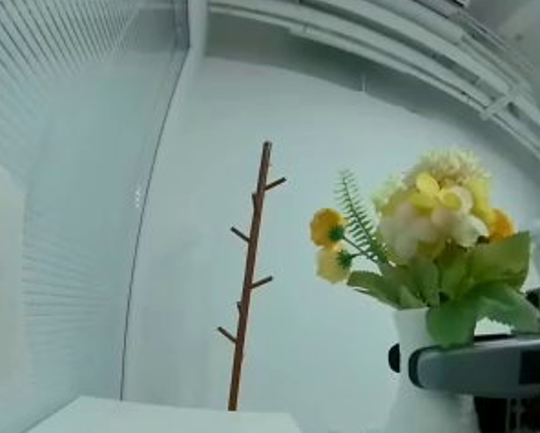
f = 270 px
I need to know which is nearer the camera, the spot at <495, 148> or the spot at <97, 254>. the spot at <97, 254>
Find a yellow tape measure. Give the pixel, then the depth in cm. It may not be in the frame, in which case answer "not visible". not visible
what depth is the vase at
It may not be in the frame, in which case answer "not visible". 13 cm
